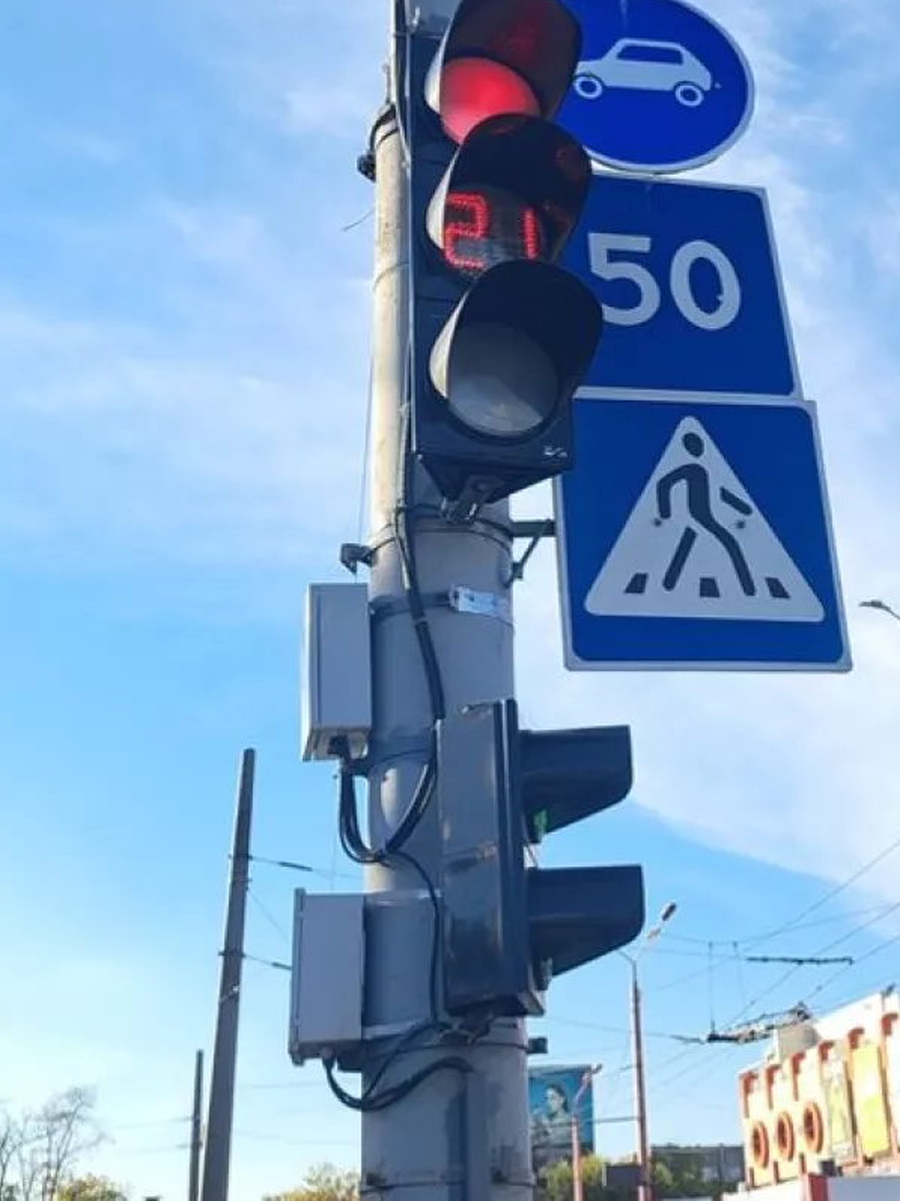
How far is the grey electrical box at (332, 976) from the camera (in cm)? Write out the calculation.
Endpoints: (331, 892), (324, 1057)
Physical span ≈ 29.5 cm
Span in pixels = sqrt((331 - 324)^2 + (1057 - 892)^2) = 165 px
Focal length ≈ 1480 px
Depth = focal length * physical span / span in pixels = 1480 * 29.5 / 165 = 264.6 cm
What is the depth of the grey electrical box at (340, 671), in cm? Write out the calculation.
Endpoints: (339, 582), (336, 758)
Physical span ≈ 35.4 cm
Span in pixels = sqrt((339 - 336)^2 + (758 - 582)^2) = 176 px
Depth = focal length * physical span / span in pixels = 1480 * 35.4 / 176 = 297.7 cm
